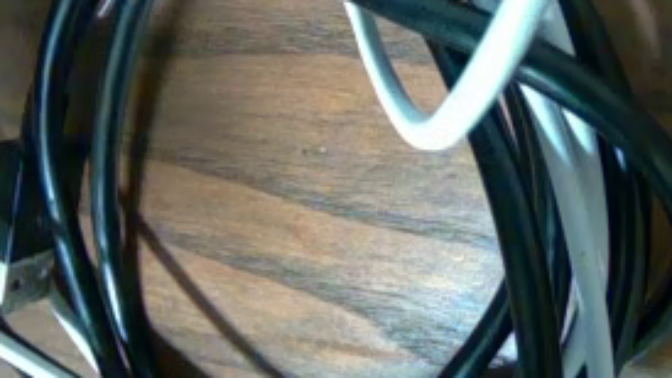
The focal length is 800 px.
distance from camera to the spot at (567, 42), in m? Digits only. 0.094
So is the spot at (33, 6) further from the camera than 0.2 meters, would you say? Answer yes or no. No
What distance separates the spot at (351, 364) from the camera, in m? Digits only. 0.132
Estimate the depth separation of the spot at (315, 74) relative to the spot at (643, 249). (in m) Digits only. 0.031
